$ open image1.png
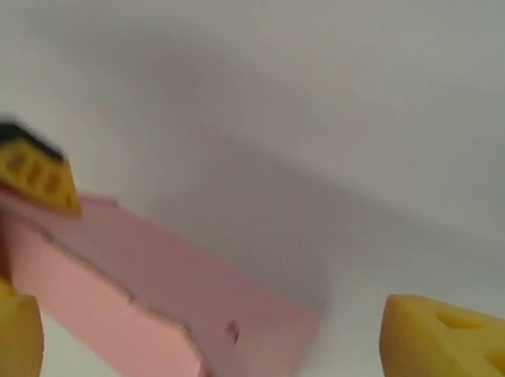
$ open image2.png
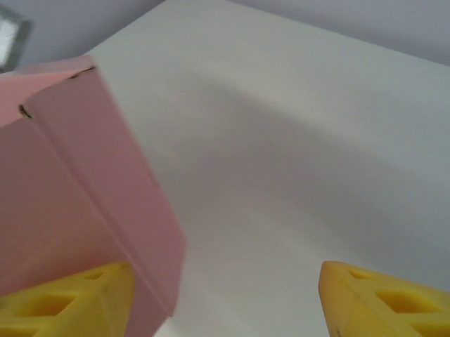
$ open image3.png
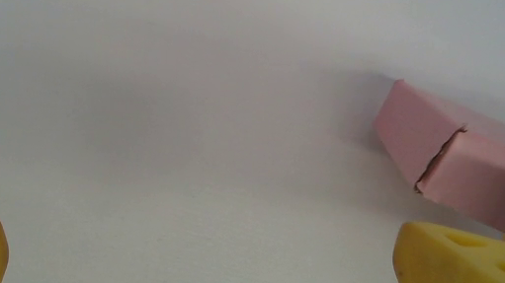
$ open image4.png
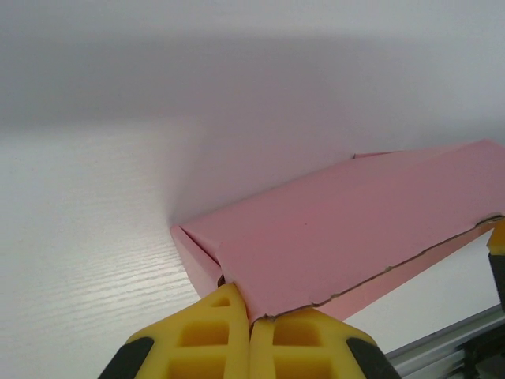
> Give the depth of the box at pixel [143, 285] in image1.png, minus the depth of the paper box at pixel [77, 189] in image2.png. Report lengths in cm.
13.7 cm.
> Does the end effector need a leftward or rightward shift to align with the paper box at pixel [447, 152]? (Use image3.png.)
Right.
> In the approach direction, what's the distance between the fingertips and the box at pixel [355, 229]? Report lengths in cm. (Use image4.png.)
1.9 cm.
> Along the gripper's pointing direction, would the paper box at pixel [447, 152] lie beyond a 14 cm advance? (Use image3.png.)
No.
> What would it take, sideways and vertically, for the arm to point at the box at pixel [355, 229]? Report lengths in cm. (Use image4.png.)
Right by 3.3 cm, up by 1.5 cm.
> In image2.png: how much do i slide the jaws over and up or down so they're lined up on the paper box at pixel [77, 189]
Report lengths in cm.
Left by 4.6 cm, up by 3.1 cm.
